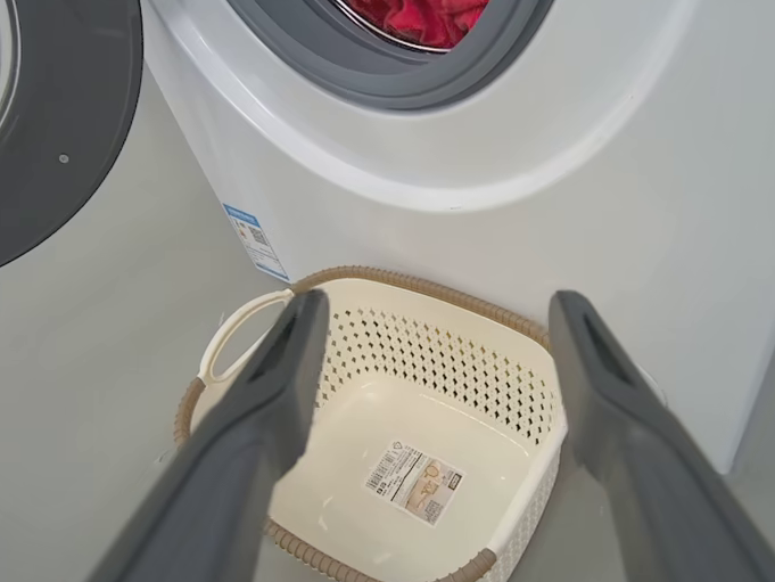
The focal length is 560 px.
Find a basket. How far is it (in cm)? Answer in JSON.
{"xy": [413, 491], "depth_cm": 49.5}
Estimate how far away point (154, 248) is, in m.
0.882
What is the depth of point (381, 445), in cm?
53.5
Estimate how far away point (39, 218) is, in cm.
48.2
